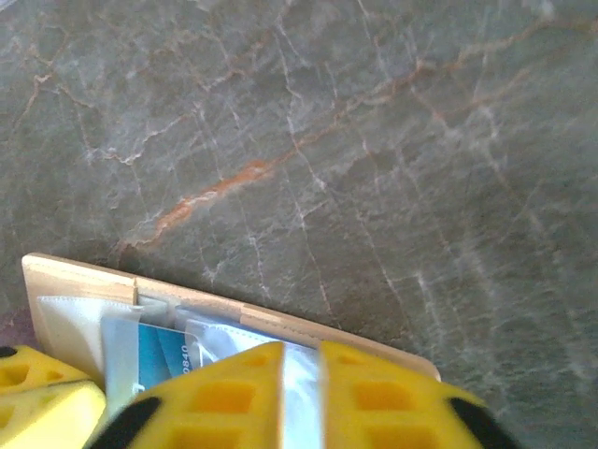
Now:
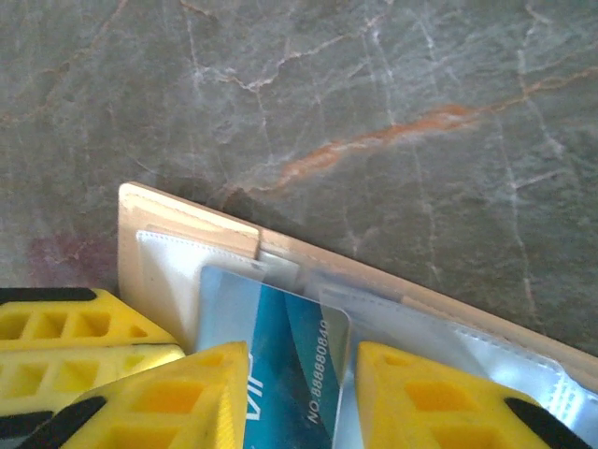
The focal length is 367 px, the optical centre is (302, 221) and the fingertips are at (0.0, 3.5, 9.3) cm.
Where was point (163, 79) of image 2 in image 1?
[66, 161]
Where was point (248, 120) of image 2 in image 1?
[128, 187]
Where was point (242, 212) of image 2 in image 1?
[132, 263]
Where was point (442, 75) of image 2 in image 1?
[246, 139]
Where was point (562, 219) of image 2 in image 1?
[333, 236]
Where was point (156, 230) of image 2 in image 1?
[56, 292]
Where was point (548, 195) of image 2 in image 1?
[322, 219]
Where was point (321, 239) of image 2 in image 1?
[188, 277]
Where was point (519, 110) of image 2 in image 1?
[295, 160]
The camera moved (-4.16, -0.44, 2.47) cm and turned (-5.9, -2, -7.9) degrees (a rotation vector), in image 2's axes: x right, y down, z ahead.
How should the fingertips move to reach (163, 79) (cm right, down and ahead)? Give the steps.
Same point in image 1: (66, 161)
Lens distortion: small
With the camera's turn undone = (66, 161) rotated by (5.9, 2, 7.9) degrees = (91, 92)
Parallax in x = 91 - 163 = -72 px
Pixels from centre = 91 - 302 = -211 px
Depth = (focal length * move right - pixels from centre * move ahead) / parallax = (367 * (-4.16) - (-211) * 2.47) / (-72) = (-1526.72 - (-521.17)) / (-72) = -1005.55 / (-72) = 14.0 cm
Right of the camera = (x - centre x) * depth / focal length = (163 - 302) * 14.0 / 367 = -5.3 cm
Down from the camera = (y - centre y) * depth / focal length = (79 - 221) * 14.0 / 367 = -5.4 cm
From the fingertips = (right, down, depth) - fingertips = (-5.3, -5.4, 14.0) - (0.0, 3.5, 9.3) = (-5.3, -8.9, 4.7) cm
Between the fingers? no
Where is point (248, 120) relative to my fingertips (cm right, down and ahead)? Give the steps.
Same point in image 1: (128, 187)
Lens distortion: small
With the camera's turn undone = (128, 187) rotated by (5.9, 2, 7.9) degrees = (149, 126)
Parallax in x = 149 - 248 = -99 px
Pixels from centre = 149 - 302 = -153 px
Depth = (focal length * move right - pixels from centre * move ahead) / parallax = (367 * (-4.16) - (-153) * 2.47) / (-99) = (-1526.72 - (-377.91)) / (-99) = -1148.81 / (-99) = 11.6 cm
Right of the camera = (x - centre x) * depth / focal length = (248 - 302) * 11.6 / 367 = -1.7 cm
Down from the camera = (y - centre y) * depth / focal length = (120 - 221) * 11.6 / 367 = -3.2 cm
From the fingertips = (right, down, depth) - fingertips = (-1.7, -3.2, 11.6) - (0.0, 3.5, 9.3) = (-1.7, -6.7, 2.3) cm
Between the fingers? no
